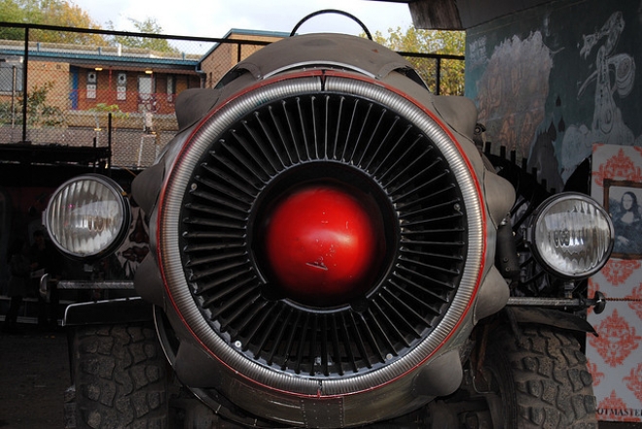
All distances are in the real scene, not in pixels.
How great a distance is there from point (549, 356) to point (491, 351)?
0.78 feet

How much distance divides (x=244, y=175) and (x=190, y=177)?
0.51 feet

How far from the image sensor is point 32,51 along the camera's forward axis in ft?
68.2

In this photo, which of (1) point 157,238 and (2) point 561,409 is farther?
(2) point 561,409

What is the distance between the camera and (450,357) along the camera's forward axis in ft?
8.24

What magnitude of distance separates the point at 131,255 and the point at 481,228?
1180 cm

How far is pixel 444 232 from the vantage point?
2.39m

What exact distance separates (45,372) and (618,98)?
268 inches

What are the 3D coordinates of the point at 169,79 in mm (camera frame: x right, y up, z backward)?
(-4117, 3680, -22531)

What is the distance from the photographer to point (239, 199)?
2389 mm

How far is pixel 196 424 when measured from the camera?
123 inches

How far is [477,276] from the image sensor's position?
94.3 inches

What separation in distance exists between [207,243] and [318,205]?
1.17 ft

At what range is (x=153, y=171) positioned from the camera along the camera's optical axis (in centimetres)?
258

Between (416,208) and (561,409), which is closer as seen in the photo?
(416,208)

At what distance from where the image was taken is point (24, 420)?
6562 millimetres

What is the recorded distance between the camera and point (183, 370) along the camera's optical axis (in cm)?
252

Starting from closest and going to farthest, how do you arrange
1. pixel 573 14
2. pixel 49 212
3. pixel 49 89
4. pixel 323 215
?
pixel 323 215, pixel 49 212, pixel 573 14, pixel 49 89

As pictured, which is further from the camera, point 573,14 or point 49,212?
point 573,14

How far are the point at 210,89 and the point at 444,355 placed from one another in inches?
45.7

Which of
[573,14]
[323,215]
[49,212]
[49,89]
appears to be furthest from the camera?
[49,89]

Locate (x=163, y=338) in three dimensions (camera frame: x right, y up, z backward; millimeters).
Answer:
(-535, -421, -2820)

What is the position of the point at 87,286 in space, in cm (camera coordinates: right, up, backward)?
(-82, -25, -289)
